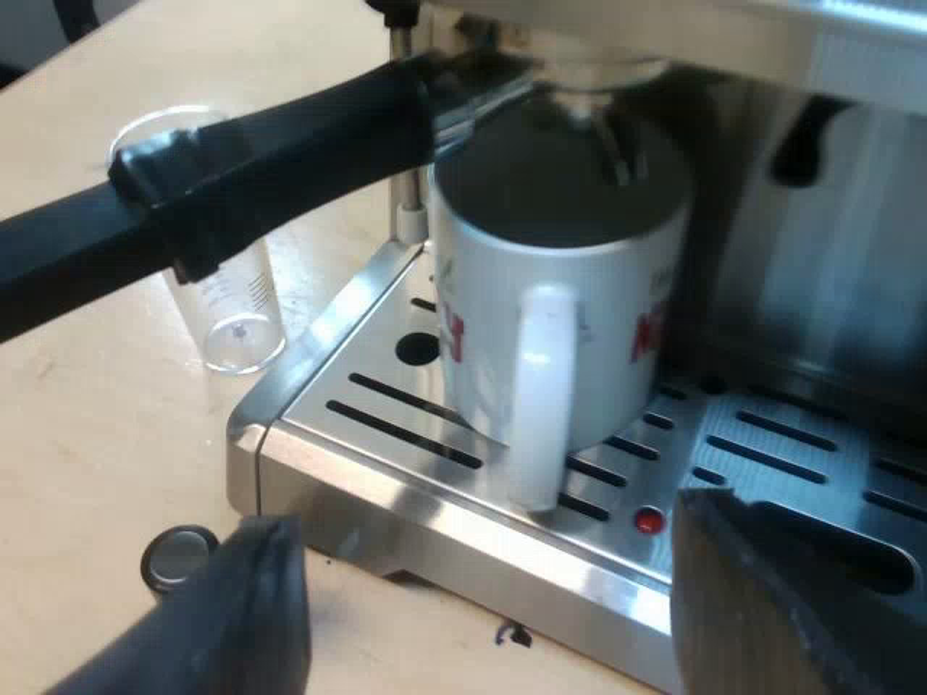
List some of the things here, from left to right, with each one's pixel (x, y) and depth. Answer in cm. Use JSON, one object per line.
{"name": "black round cap", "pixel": [174, 553], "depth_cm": 27.9}
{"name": "black portafilter", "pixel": [189, 201], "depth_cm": 19.2}
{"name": "clear measuring glass", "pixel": [232, 316], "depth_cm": 39.3}
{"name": "black portafilter", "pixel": [238, 624], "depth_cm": 9.1}
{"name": "white mug", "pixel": [552, 297], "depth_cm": 25.1}
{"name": "silver espresso machine", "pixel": [793, 381], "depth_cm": 33.4}

